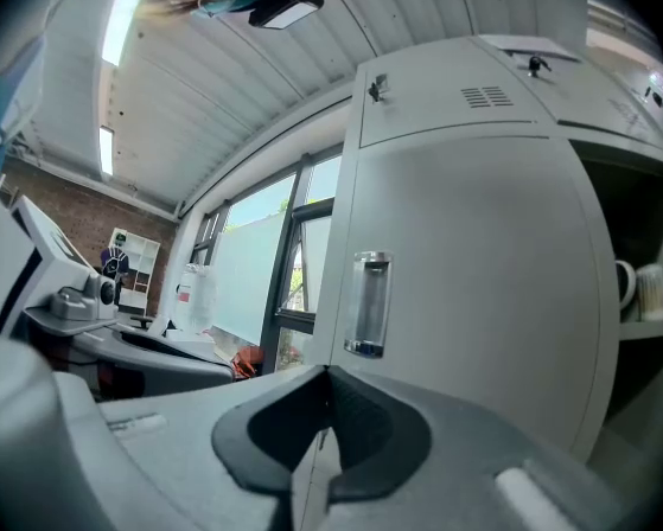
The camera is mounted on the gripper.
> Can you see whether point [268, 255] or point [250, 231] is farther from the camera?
point [250, 231]
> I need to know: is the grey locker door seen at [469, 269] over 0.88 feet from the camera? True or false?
false
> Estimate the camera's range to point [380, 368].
about 0.5 feet
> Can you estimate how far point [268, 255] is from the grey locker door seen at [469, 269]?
about 5.6 feet
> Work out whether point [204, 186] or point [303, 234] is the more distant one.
point [204, 186]
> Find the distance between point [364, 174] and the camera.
about 0.8 feet
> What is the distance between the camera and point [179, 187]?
about 8.9 feet
